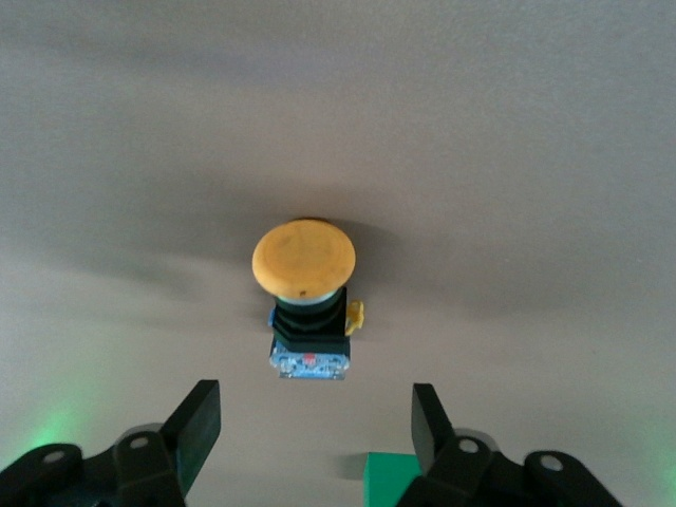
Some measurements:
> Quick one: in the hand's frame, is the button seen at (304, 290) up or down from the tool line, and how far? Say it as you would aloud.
Up by two inches.
